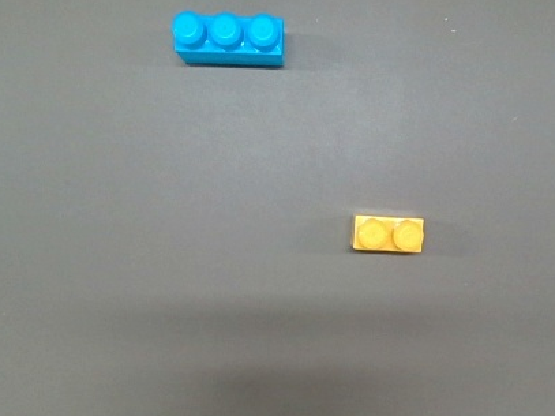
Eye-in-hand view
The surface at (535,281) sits 50.3 centimetres from the camera.
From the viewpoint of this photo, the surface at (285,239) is 51.4 centimetres away.
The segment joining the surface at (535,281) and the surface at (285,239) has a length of 25.1 centimetres.
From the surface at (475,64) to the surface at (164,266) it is 35.5 centimetres.
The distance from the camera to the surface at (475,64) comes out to 50.2 centimetres.
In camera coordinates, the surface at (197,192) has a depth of 51.7 centimetres.
